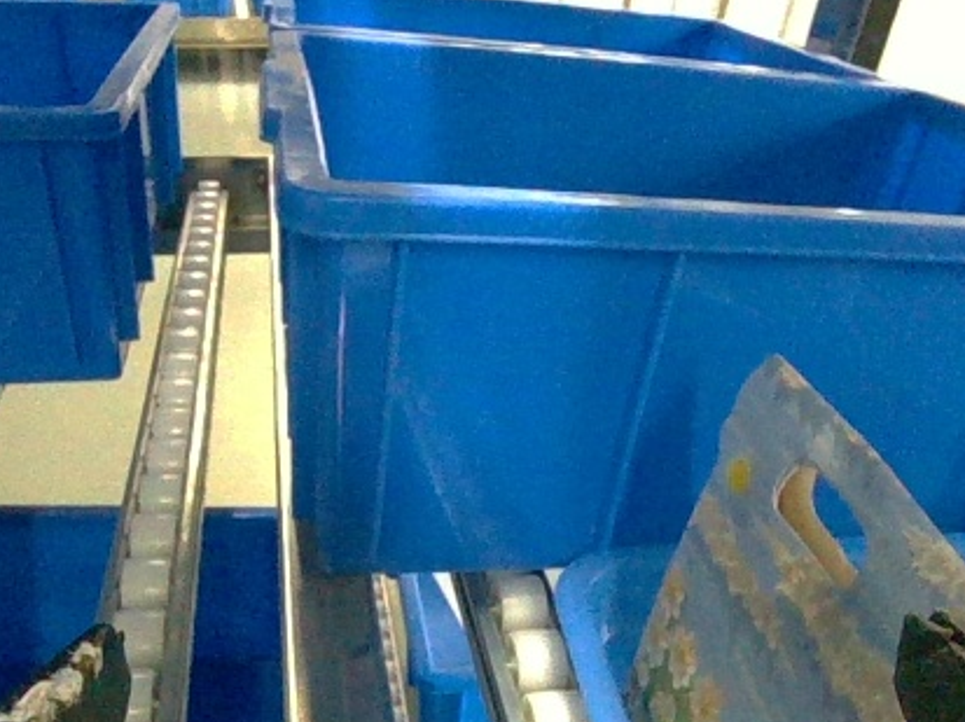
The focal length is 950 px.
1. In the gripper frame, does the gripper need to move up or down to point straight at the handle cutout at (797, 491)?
It's down.
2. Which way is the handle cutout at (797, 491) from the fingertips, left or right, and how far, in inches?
Just about 3.6 inches to the right.
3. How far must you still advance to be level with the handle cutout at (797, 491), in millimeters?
The handle cutout at (797, 491): 148 millimeters.
